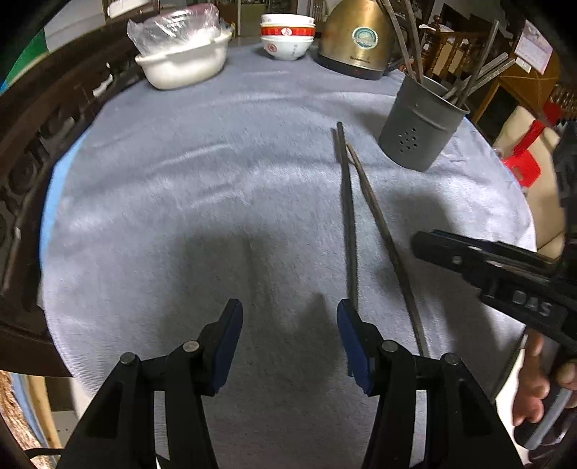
> Quick one: depth of the point at (152, 130)?
Options: 17.1 in | 8.7 in | 4.4 in | 2.2 in
8.7 in
> Which is closest to the camera between the point at (225, 386) and the point at (348, 70)?
Options: the point at (225, 386) | the point at (348, 70)
the point at (225, 386)
> As seen in the photo, which lies farther from the camera: the point at (176, 262) or the point at (252, 405)?
Options: the point at (252, 405) | the point at (176, 262)
the point at (176, 262)
> Could you check if the point at (311, 308) is closer to the camera than 4 in?
Options: No | Yes
No
> camera to the point at (453, 262) distance pls
Options: 8.6 in | 2.0 in | 4.1 in | 17.8 in
4.1 in
